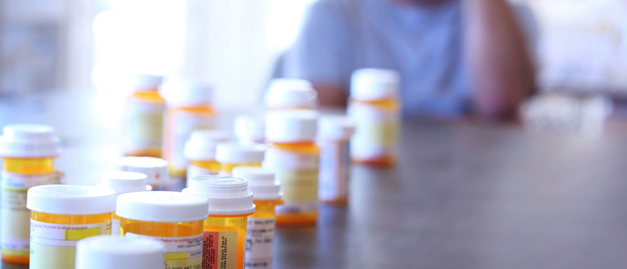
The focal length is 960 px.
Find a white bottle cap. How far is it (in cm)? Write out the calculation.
Location: (161, 207)
Edge pixels: (117, 205), (207, 208)
Apparent span = √((207 - 117)² + (208 - 205)²) = 90 px
True span ≈ 4.1 cm
Depth = focal length · true span / apparent span = 960 · 4.1 / 90 = 43.7 cm
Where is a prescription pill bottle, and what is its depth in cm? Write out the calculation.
Location: (293, 164)
Edge pixels: (288, 110), (299, 224)
Apparent span = √((299 - 288)² + (224 - 110)²) = 115 px
True span ≈ 7.5 cm
Depth = focal length · true span / apparent span = 960 · 7.5 / 115 = 62.6 cm
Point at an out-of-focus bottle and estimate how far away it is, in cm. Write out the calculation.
Location: (375, 116)
Edge pixels: (374, 69), (375, 165)
Apparent span = √((375 - 374)² + (165 - 69)²) = 96 px
True span ≈ 8.4 cm
Depth = focal length · true span / apparent span = 960 · 8.4 / 96 = 84.0 cm
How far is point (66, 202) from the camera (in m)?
0.451
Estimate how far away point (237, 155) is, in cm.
58.0
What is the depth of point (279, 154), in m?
0.626
